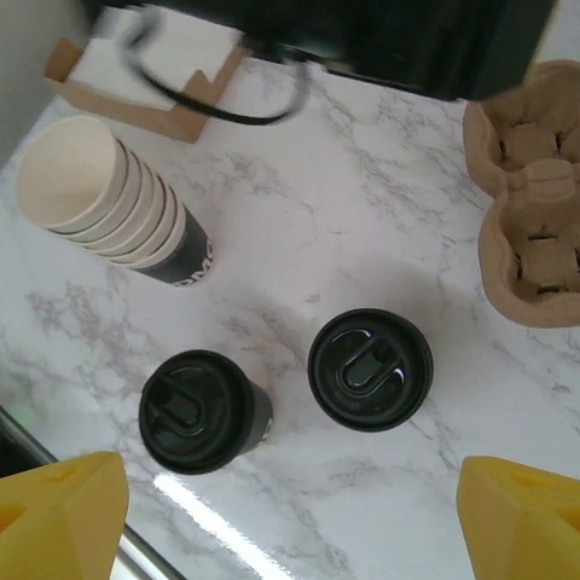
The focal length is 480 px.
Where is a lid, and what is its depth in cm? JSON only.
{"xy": [369, 357], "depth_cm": 33.1}
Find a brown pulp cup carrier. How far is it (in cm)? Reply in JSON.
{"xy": [562, 253], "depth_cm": 38.0}
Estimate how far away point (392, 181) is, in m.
0.475
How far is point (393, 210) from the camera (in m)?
0.466
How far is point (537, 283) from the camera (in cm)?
38.1
